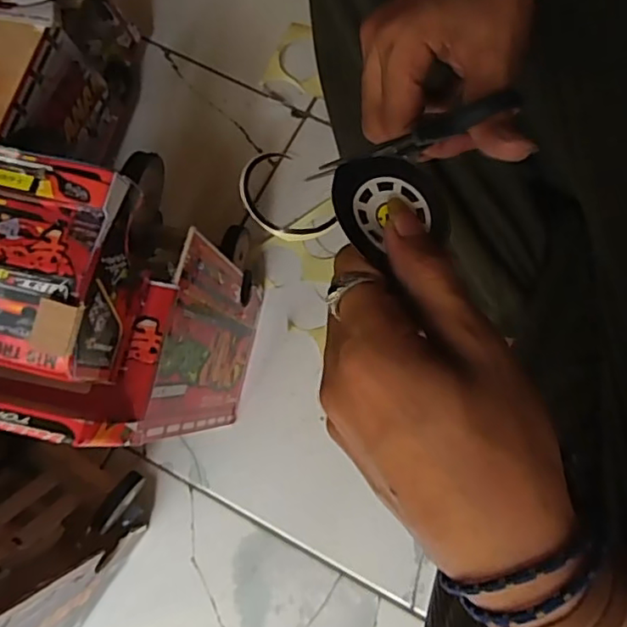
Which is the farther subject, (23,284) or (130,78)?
(130,78)

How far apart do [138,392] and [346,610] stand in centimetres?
33.0

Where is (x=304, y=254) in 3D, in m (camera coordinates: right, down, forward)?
(-0.008, -0.067, 0.606)

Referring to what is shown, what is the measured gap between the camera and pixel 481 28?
253 mm

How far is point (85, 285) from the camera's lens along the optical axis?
0.28 metres

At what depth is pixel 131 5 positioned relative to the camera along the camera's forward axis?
664 mm

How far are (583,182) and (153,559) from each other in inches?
20.14

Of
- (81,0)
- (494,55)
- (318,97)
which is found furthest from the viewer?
(318,97)

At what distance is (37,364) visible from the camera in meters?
0.29

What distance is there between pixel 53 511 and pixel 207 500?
142mm

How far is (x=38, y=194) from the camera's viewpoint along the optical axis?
27.8cm

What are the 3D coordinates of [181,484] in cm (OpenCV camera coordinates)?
(-12.5, 16.2, 59.0)

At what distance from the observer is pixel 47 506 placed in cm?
49.5

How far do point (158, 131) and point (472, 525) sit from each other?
563mm

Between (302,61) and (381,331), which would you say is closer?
(381,331)

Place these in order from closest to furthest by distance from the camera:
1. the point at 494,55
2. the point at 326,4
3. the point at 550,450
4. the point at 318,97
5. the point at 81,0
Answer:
the point at 550,450 → the point at 494,55 → the point at 326,4 → the point at 81,0 → the point at 318,97

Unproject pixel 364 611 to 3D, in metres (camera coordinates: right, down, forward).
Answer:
(0.049, 0.268, 0.555)

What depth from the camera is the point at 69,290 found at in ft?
0.91

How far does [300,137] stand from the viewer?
24.93 inches

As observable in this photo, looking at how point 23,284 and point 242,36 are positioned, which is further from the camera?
point 242,36

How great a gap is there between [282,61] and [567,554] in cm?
59.9

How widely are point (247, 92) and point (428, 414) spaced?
55.1cm

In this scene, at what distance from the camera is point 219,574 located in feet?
1.89
